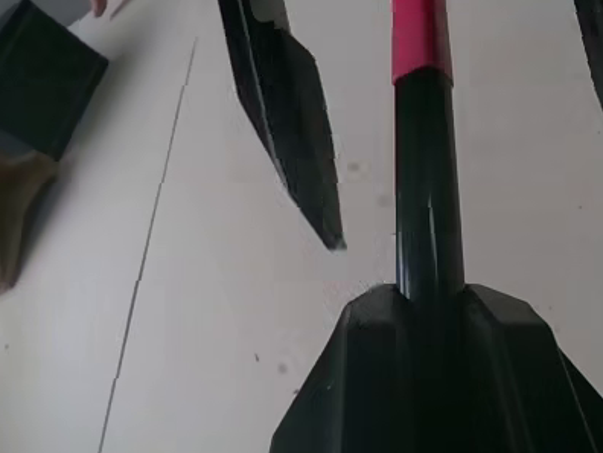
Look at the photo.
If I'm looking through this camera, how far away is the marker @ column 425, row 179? around 10.3 cm
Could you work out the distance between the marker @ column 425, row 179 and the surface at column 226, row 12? around 6.2 cm
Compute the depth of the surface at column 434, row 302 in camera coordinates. around 9.0 cm
